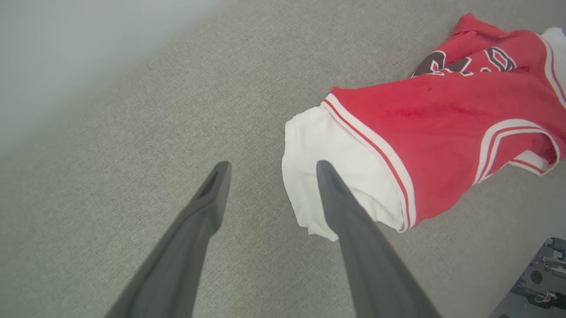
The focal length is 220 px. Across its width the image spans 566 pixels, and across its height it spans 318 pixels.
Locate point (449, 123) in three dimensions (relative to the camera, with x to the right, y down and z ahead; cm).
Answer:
(17.0, -2.9, 21.7)

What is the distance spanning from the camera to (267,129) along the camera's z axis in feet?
0.824

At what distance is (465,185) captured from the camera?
205 mm

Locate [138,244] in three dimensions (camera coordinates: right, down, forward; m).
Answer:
(-0.153, 0.098, 0.222)

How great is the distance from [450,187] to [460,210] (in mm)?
51

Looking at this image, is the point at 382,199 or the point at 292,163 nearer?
the point at 382,199

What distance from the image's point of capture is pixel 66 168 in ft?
0.847

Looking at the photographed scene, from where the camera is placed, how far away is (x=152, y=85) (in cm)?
28.6

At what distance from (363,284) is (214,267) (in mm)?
194

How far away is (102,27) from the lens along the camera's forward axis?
34.5 cm

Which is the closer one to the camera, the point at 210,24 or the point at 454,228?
the point at 454,228

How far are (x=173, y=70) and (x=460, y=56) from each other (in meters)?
0.366

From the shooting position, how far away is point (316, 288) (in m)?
0.209

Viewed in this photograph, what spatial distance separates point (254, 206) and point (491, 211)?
0.265 metres

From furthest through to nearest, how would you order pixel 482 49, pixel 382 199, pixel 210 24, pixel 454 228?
pixel 210 24, pixel 482 49, pixel 454 228, pixel 382 199

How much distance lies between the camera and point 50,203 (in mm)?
244

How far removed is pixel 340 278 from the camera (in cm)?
21.1

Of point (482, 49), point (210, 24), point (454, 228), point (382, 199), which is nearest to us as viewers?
point (382, 199)

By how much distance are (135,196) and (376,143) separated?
0.872 feet

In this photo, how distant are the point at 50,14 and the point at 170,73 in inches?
8.19

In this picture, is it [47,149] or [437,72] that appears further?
[47,149]

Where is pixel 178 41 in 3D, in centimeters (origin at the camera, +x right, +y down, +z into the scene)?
(-15.4, -16.3, 31.2)

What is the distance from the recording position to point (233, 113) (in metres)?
0.260
